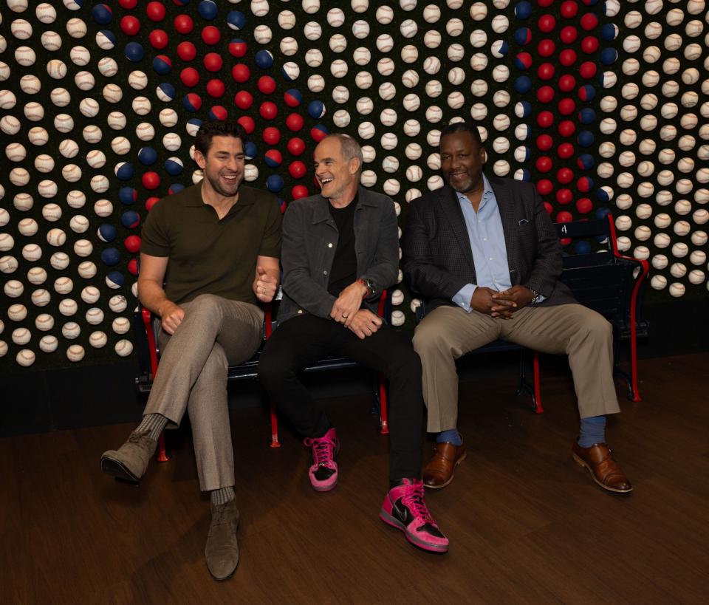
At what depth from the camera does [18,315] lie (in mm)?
3480

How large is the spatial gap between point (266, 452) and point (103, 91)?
78.9 inches

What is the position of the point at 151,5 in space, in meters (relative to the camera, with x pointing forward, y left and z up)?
(3.37, 1.02, 1.50)

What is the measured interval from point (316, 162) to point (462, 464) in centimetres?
153

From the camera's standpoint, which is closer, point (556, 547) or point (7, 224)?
point (556, 547)

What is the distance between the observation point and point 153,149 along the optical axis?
349 centimetres

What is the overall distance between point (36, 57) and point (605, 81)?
3.13 metres

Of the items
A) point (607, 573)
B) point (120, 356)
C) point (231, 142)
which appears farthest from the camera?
point (120, 356)

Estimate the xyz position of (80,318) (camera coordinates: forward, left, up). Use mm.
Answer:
(3623, 1493, -88)

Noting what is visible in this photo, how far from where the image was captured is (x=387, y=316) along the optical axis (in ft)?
11.0

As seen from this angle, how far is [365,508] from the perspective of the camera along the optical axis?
266 cm

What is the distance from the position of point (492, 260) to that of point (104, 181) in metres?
2.03

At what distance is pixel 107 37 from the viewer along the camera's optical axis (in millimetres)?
3332

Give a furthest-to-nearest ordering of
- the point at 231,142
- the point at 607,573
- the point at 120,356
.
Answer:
1. the point at 120,356
2. the point at 231,142
3. the point at 607,573

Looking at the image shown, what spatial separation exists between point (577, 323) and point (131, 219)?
7.50 feet

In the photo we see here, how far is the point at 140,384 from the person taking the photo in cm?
308

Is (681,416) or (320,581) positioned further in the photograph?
(681,416)

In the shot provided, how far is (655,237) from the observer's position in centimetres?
421

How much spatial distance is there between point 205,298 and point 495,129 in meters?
2.09

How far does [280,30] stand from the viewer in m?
3.58

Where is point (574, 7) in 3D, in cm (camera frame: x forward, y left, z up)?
(385, -127, 171)

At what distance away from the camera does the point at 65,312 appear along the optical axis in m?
3.53

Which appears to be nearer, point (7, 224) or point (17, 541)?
point (17, 541)
